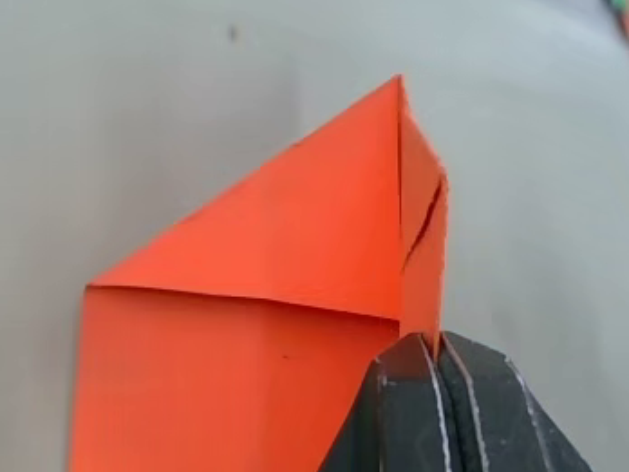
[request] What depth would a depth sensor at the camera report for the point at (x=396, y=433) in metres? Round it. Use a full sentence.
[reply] From where the picture was taken, the point at (x=396, y=433) is about 0.07 m away.
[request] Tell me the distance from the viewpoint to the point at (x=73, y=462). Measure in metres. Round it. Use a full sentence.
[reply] The estimated depth of the point at (x=73, y=462) from the camera is 0.14 m.
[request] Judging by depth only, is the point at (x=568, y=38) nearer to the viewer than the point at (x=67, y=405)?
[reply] no
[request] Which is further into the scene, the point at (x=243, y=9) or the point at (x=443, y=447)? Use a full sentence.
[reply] Of the point at (x=243, y=9) and the point at (x=443, y=447), the more remote from the camera is the point at (x=243, y=9).
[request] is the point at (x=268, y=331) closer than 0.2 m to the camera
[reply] yes
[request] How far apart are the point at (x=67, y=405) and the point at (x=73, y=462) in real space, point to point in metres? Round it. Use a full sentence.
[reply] The segment joining the point at (x=67, y=405) and the point at (x=73, y=462) has a length of 0.01 m.
